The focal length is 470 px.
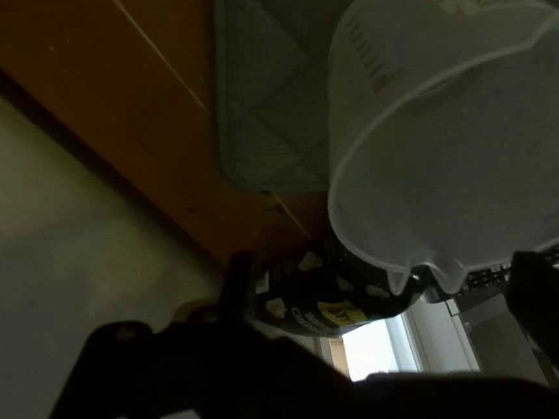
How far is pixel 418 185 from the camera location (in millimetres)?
276

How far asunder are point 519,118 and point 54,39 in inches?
9.91

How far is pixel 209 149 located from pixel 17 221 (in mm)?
122

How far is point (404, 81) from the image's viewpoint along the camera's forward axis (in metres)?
0.16

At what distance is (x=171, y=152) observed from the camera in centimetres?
32.1

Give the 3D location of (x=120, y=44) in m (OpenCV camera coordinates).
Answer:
(-0.086, -0.090, 0.262)

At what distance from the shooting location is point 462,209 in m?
0.26

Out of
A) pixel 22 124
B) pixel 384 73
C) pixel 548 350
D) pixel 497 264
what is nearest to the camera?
pixel 548 350

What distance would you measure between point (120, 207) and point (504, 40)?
292 mm

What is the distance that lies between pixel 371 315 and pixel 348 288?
29mm

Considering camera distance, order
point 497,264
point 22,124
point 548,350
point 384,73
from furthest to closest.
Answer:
point 22,124
point 497,264
point 384,73
point 548,350

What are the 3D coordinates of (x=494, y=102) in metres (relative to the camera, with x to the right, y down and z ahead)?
(0.120, -0.060, 0.261)

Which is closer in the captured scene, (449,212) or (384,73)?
(384,73)

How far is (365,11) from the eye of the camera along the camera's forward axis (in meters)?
0.22

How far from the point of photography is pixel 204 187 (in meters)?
0.35

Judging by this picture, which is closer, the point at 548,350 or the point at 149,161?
the point at 548,350

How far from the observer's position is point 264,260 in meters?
0.42

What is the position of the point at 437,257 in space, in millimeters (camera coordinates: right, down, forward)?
(84, 26, 251)

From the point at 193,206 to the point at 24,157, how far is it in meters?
0.12

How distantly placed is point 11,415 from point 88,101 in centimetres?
17.3

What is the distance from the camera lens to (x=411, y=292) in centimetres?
35.5

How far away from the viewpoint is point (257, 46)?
26.6cm
